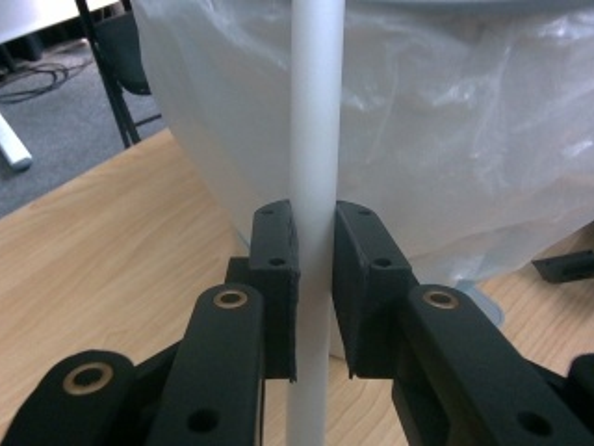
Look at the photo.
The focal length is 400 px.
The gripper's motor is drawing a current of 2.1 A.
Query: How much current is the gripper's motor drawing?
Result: The gripper's motor is drawing 2.1 A.
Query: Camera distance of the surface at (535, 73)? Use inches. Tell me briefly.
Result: I'd estimate 4.0 inches.
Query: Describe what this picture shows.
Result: A black two-fingered gripper is closed around an upright white pole above a light wooden surface, with translucent plastic sheeting behind it and a carpeted floor and a dark folding chair at the upper left.
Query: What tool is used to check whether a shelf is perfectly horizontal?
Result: A spirit level.
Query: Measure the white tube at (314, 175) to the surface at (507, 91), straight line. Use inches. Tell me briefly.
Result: ~2.1 inches
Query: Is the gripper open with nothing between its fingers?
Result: No, it has a white pole between its fingers.
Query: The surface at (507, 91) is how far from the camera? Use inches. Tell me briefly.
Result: 4.2 inches, roughly.
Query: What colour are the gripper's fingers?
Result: The gripper's fingers are black.
